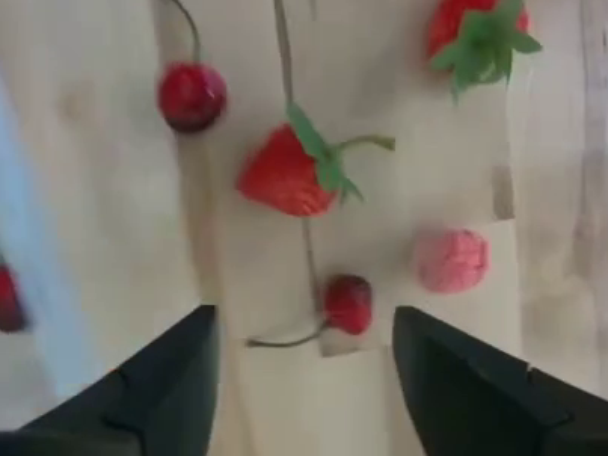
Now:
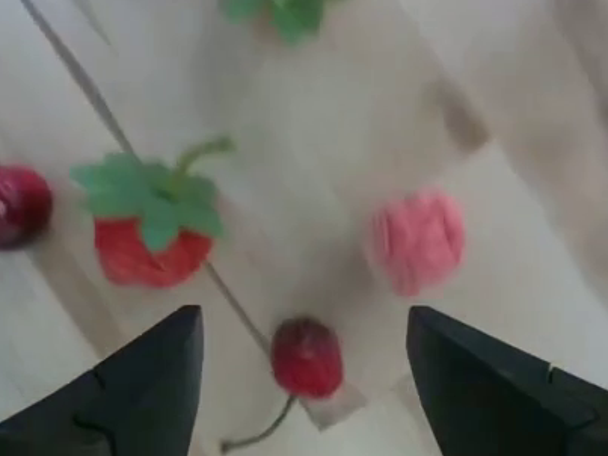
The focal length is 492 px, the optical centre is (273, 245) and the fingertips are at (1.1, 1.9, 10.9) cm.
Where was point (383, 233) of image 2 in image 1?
[446, 247]
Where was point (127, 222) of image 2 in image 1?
[311, 162]
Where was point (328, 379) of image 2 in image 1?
[362, 324]
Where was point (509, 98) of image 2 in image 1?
[533, 200]
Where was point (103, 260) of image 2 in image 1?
[252, 174]
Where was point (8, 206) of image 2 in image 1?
[210, 100]
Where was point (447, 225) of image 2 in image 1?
[482, 261]
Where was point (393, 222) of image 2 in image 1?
[454, 243]
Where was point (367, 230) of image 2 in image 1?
[430, 238]
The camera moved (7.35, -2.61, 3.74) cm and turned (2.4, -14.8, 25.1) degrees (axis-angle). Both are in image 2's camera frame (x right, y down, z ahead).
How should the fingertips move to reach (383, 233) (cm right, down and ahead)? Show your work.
In image 1: (446, 247)
Lens distortion: small
Corrected for the turn = (446, 247) rotated by (-2.4, 14.8, -25.1) degrees = (588, 155)
Shift in x = 588 - 383 = 205 px
Pixels from centre = 588 - 273 = 315 px
Depth = (focal length × move right - pixels from centre × move ahead) / shift = (492 × 7.35 - 315 × 3.74) / 205 = (3616.2 - 1178.1) / 205 = 2438.1 / 205 = 11.9 cm
Right of the camera = (x - centre x) × depth / focal length = (383 - 273) × 11.9 / 492 = 2.7 cm
Down from the camera = (y - centre y) × depth / focal length = (233 - 245) × 11.9 / 492 = -0.3 cm
From the fingertips = (right, down, depth) - fingertips = (2.7, -0.3, 11.9) - (1.1, 1.9, 10.9) = (1.6, -2.2, 1.0) cm
Is that point where the fingertips would close? no
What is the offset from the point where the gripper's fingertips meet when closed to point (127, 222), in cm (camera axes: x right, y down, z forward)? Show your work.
In image 1: (311, 162)
Lens distortion: small
Corrected for the turn = (311, 162) rotated by (-2.4, 14.8, -25.1) degrees = (403, 143)
Shift in x = 403 - 127 = 276 px
Pixels from centre = 403 - 273 = 130 px
Depth = (focal length × move right - pixels from centre × move ahead) / shift = (492 × 7.35 - 130 × 3.74) / 276 = (3616.2 - 486.2) / 276 = 3130 / 276 = 11.3 cm
Right of the camera = (x - centre x) × depth / focal length = (127 - 273) × 11.3 / 492 = -3.4 cm
Down from the camera = (y - centre y) × depth / focal length = (222 - 245) × 11.3 / 492 = -0.5 cm
From the fingertips = (right, down, depth) - fingertips = (-3.4, -0.5, 11.3) - (1.1, 1.9, 10.9) = (-4.5, -2.4, 0.4) cm
Is that point where the fingertips would close? no
